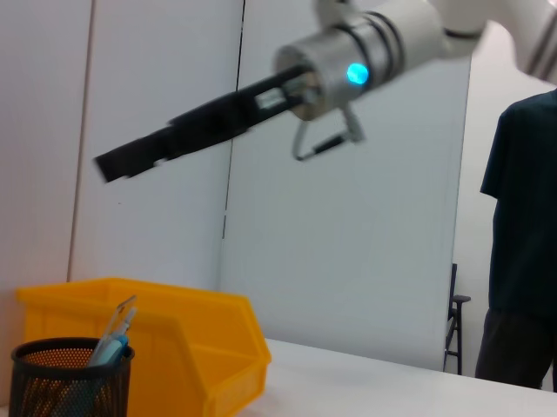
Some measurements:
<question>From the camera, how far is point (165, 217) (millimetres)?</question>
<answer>Maybe 793 mm.</answer>
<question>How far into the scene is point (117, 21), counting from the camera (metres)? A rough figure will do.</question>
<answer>0.65 m or so.</answer>
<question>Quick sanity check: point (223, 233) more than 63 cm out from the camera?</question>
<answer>Yes</answer>
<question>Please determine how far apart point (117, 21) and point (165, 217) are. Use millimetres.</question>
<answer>Just about 283 mm.</answer>
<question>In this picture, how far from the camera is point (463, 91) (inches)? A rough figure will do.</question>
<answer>About 33 in from the camera.</answer>
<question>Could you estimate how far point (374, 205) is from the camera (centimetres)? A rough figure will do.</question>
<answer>That's 88 cm.</answer>
